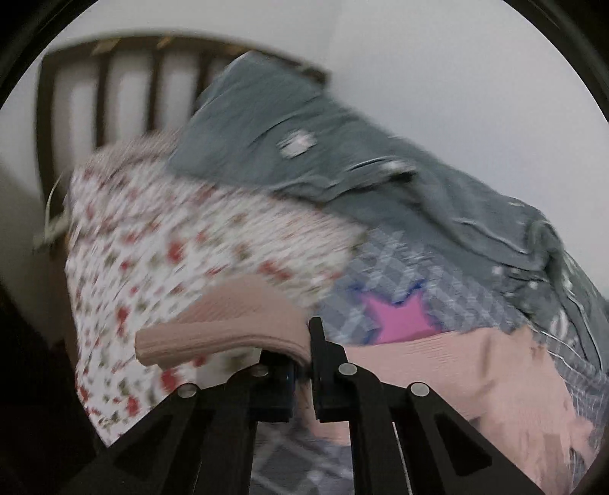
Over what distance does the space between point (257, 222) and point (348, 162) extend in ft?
0.642

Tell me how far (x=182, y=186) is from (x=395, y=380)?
1.433ft

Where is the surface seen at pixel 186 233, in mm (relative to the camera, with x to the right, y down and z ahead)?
(-155, -42, 289)

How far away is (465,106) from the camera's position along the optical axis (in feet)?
1.691

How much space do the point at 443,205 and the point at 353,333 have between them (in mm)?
301

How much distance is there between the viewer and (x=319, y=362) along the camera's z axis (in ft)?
0.278

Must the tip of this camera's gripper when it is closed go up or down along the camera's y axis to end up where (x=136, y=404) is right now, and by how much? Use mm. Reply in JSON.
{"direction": "down", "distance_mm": 80}

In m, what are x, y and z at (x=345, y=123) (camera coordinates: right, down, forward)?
(0.109, -0.341, 0.485)

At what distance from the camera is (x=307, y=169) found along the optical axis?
1.356 feet

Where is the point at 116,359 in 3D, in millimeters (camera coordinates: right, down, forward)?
(-165, 85, 148)

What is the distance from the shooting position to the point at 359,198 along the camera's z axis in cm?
41.5

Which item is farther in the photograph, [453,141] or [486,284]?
[453,141]

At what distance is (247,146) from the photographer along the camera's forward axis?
0.405 m

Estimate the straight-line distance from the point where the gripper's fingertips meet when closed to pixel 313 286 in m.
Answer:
0.149

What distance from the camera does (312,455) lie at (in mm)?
137

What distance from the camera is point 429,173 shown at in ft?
1.353

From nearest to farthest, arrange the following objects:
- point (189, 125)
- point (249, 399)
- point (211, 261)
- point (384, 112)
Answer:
point (249, 399), point (211, 261), point (189, 125), point (384, 112)

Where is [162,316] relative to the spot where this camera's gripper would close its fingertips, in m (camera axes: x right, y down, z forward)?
(-0.134, 0.016, 0.064)

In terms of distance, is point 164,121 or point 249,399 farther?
point 164,121

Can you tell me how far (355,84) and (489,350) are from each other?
3.171 ft

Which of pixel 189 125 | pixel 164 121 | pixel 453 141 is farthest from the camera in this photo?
pixel 453 141

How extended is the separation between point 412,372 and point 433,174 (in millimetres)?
407

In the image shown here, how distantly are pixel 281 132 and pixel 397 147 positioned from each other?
0.839 ft

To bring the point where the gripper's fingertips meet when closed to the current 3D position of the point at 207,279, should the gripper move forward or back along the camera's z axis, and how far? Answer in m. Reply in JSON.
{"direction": "forward", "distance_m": 0.115}

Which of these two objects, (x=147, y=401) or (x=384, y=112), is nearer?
(x=147, y=401)

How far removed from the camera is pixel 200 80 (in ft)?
1.355

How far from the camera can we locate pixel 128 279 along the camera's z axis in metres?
0.208
